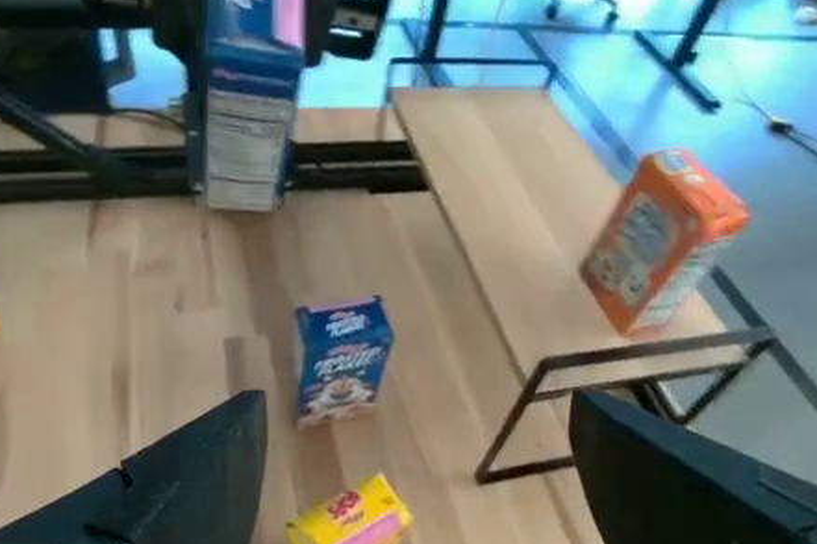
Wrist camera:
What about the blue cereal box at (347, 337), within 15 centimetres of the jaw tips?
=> no
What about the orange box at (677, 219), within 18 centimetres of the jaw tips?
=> no
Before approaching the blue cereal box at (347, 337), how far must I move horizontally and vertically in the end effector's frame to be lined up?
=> left by 2.8 centimetres; down by 12.8 centimetres
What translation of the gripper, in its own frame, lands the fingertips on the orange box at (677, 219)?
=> right by 19.8 centimetres; down by 2.9 centimetres; forward by 30.8 centimetres
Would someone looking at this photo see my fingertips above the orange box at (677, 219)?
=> no
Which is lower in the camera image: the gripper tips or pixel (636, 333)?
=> the gripper tips
